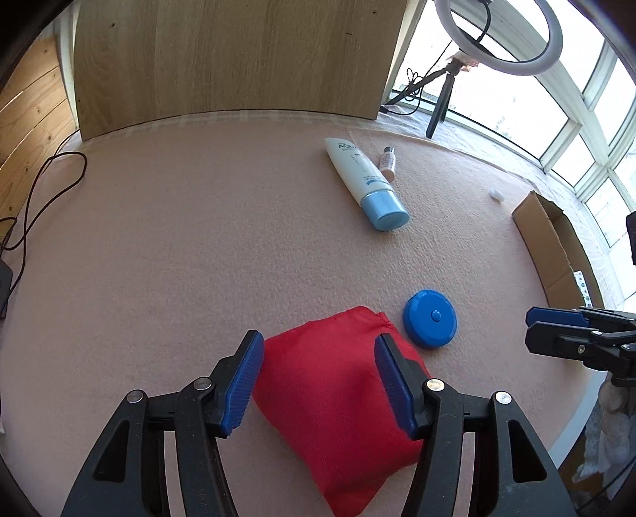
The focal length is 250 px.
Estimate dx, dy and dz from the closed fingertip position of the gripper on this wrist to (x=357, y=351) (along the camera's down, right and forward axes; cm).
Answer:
(1.1, 2.2, 0.3)

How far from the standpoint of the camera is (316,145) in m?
0.291

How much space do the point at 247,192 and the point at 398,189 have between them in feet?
0.577

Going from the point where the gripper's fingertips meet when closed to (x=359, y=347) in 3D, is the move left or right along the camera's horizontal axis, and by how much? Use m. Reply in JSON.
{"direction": "right", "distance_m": 0.023}

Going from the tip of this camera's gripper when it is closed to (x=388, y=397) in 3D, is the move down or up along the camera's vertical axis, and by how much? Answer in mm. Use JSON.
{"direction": "down", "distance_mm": 19}

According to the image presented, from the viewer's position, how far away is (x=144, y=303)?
15.3cm

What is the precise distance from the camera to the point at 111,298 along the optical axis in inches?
5.75

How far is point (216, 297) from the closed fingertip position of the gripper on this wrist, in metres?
0.087

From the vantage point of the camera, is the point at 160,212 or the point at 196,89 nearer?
the point at 160,212

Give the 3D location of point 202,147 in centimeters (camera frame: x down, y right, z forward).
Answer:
(-15.4, -14.6, 25.3)

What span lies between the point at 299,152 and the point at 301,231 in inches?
4.99

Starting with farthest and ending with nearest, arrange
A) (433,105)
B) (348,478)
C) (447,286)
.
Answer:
(433,105) → (447,286) → (348,478)

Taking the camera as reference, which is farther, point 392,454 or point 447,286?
point 447,286

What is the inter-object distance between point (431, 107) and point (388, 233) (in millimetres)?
516

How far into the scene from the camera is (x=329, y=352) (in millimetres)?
129

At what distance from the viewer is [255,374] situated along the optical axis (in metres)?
0.102

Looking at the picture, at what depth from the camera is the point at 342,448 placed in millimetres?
96

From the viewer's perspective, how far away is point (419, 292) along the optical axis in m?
0.193

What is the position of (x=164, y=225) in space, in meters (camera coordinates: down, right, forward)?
(-0.041, -0.142, 0.190)

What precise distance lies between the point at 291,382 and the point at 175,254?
0.464ft

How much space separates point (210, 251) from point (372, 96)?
372mm

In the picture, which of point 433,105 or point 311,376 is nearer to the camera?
point 311,376

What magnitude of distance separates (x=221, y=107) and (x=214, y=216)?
24.1 centimetres

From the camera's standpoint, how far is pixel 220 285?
0.572 ft

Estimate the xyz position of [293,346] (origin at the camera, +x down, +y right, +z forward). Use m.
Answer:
(0.041, -0.014, 0.129)

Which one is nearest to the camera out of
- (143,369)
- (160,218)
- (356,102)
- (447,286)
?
(143,369)

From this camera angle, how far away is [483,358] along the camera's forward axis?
7.29 inches
